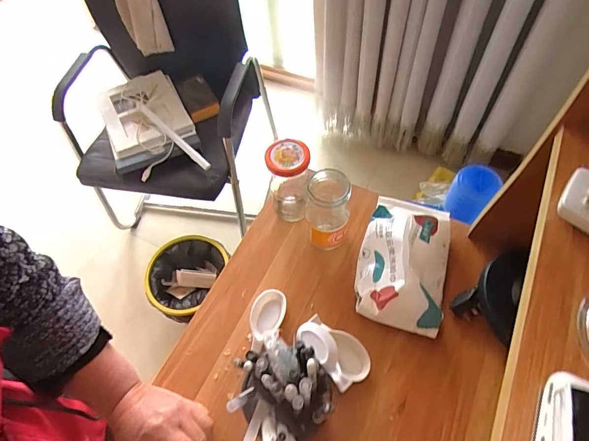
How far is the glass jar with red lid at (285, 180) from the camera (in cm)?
54.6
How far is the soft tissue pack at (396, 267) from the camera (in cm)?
51.7
